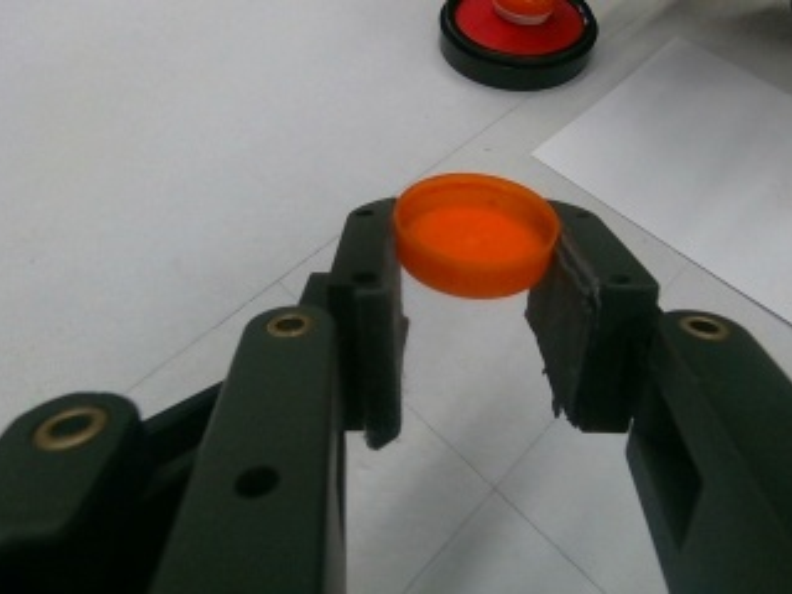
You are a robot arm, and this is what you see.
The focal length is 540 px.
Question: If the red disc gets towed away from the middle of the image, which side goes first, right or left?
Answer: right

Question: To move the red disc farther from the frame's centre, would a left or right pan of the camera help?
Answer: left

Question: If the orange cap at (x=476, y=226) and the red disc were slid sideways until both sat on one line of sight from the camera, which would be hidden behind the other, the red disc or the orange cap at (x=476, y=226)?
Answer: the red disc

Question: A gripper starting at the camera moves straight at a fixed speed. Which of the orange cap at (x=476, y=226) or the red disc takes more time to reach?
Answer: the red disc

